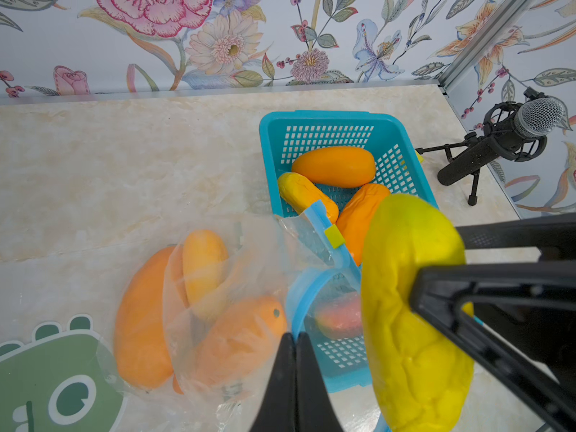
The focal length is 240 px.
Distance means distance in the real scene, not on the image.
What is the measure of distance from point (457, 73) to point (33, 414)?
1061mm

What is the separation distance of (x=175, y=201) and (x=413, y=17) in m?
0.61

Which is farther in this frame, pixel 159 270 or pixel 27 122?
pixel 27 122

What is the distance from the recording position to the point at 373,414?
1.143 feet

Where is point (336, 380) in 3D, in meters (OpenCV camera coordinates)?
(0.049, 0.153, 0.242)

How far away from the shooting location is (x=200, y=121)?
0.45 metres

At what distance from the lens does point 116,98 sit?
17.08 inches

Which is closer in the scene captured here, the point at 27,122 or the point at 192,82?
the point at 27,122

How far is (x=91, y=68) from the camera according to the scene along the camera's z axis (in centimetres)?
40.6

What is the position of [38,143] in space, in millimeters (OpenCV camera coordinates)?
(-378, -104, 378)

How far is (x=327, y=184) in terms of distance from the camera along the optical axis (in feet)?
1.37

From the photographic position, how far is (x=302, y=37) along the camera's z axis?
1.552ft

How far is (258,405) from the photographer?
314 mm

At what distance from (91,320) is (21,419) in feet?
0.33

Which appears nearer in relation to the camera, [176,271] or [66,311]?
[176,271]

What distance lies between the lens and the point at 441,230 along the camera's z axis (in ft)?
0.32

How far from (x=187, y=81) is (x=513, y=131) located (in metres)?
0.57
